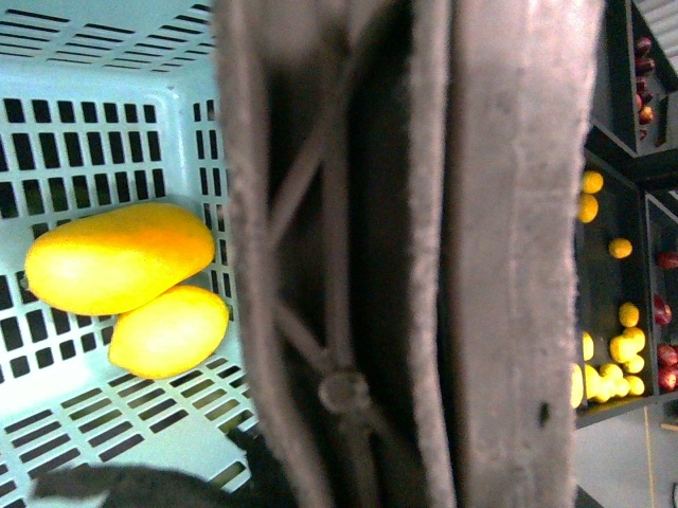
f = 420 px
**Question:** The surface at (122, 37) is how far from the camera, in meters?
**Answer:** Roughly 0.210 m from the viewpoint.

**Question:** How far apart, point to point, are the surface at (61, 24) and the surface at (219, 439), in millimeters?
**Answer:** Around 226 mm.

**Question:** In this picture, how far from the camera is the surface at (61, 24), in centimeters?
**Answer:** 18.7 cm.

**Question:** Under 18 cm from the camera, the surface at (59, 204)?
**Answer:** No

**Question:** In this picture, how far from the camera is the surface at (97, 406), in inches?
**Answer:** About 10.6 in from the camera.

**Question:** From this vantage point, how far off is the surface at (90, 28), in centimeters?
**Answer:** The surface at (90, 28) sits about 19.5 cm away.

